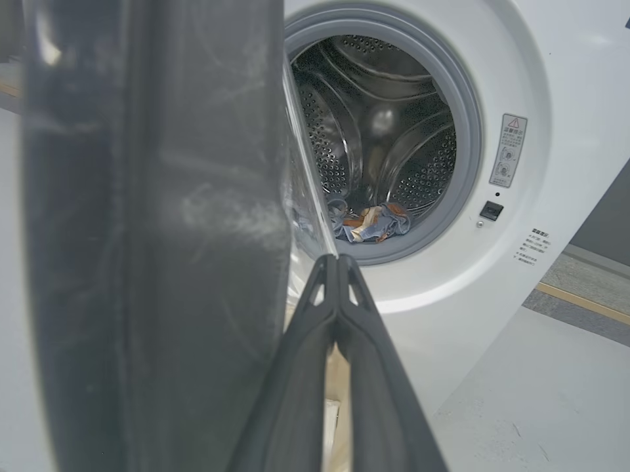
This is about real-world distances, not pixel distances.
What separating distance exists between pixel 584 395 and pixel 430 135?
2.729 ft

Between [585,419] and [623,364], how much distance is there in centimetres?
39.8

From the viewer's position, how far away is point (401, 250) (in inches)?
18.29

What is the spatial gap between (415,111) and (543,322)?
0.897m

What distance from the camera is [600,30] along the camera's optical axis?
0.266 meters

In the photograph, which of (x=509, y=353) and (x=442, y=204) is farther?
(x=509, y=353)

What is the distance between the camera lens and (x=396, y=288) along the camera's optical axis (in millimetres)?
496

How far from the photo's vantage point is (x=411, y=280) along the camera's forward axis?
0.481m

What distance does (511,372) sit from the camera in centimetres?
81.4

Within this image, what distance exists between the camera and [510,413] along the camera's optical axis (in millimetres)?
704

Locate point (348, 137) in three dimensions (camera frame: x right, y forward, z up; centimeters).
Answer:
(8.1, 75.7, 23.6)

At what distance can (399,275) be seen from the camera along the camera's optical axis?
48.6cm

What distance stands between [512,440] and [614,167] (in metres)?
0.635

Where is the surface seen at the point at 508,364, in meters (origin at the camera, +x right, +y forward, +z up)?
(0.539, 0.836, -0.360)

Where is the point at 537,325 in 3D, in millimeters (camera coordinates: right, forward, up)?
(762, 1015, -310)

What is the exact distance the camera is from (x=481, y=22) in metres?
0.310

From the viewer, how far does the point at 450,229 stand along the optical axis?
0.428 m

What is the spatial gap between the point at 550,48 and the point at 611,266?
53.94 inches

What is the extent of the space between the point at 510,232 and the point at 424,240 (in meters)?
0.113

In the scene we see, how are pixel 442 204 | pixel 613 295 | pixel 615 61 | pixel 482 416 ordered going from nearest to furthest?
pixel 615 61 → pixel 442 204 → pixel 482 416 → pixel 613 295

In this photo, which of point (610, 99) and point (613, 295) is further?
point (613, 295)

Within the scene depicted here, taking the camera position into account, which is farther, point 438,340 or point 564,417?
point 564,417

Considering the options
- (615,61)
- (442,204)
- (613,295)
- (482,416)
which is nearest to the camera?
(615,61)
